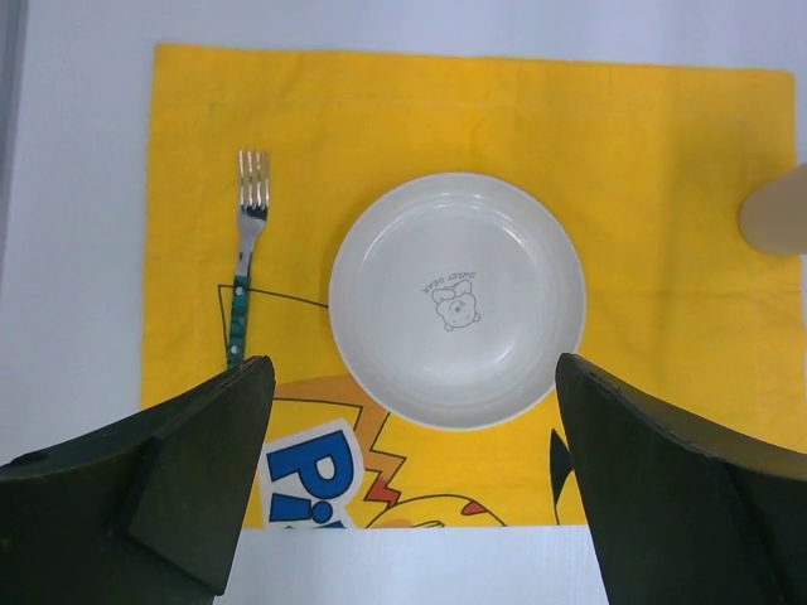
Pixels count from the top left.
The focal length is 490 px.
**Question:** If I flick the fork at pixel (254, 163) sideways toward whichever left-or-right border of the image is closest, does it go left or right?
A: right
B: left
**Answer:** B

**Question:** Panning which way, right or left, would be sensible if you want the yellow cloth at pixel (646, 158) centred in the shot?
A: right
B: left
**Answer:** A

